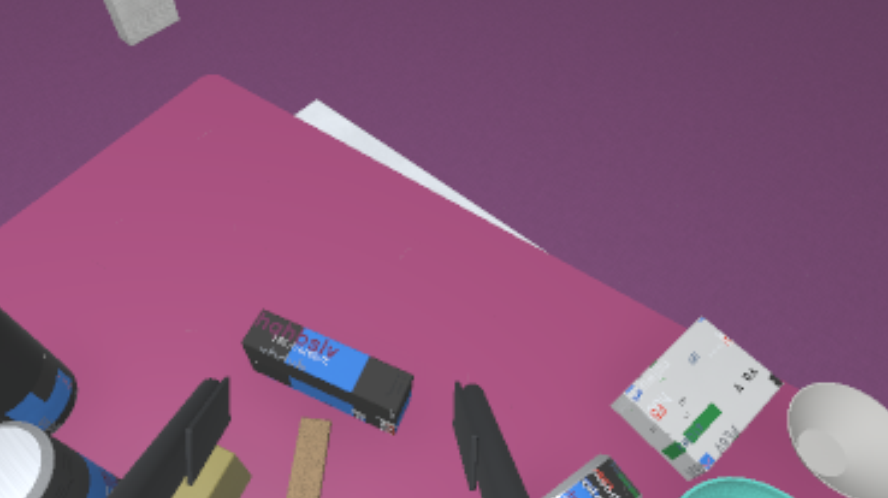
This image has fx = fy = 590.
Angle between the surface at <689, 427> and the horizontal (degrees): 0°
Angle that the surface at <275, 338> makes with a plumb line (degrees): 90°
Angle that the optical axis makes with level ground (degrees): 56°
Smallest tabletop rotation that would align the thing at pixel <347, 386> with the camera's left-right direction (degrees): 22°
